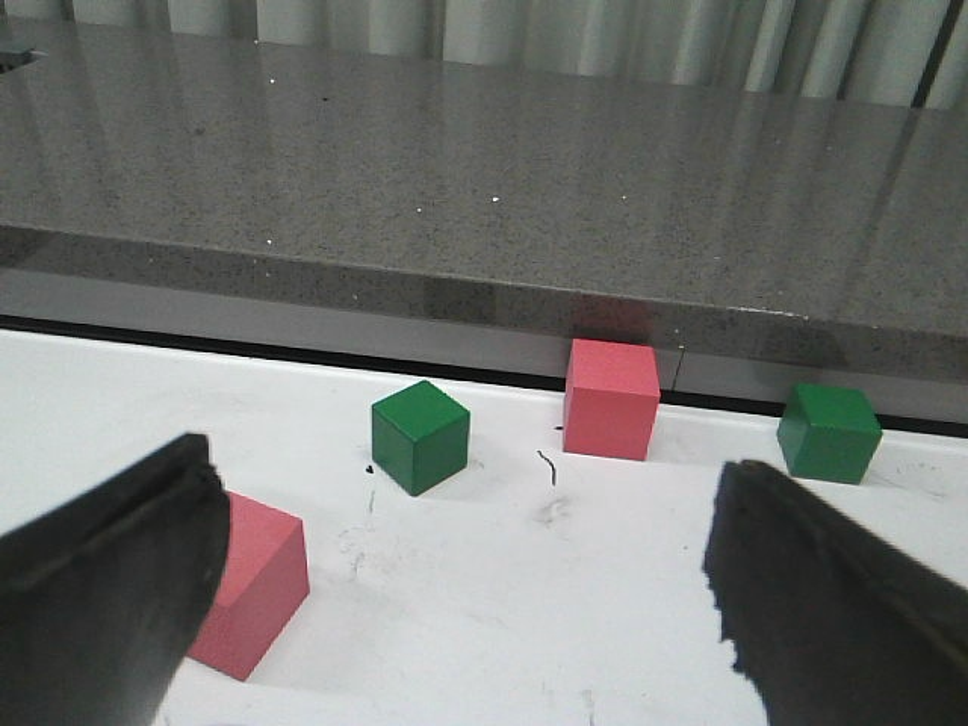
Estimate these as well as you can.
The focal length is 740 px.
In pixel coordinates, is x of the green cube @ [421, 427] minus x of the pink cube @ [613, 377] positive or negative?
[A] positive
[B] negative
Answer: B
If the camera were pointing due north, would the pink cube @ [613, 377] be west or east of the green cube @ [421, 427]?
[A] east
[B] west
Answer: A
